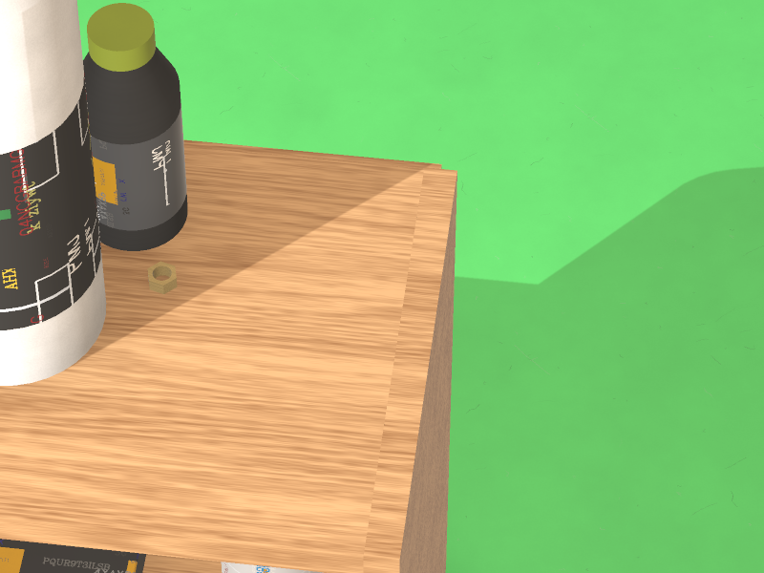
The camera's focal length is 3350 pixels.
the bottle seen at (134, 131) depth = 5 feet.
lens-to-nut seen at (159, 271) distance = 5 feet.
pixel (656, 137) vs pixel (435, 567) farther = Pixel (656, 137).
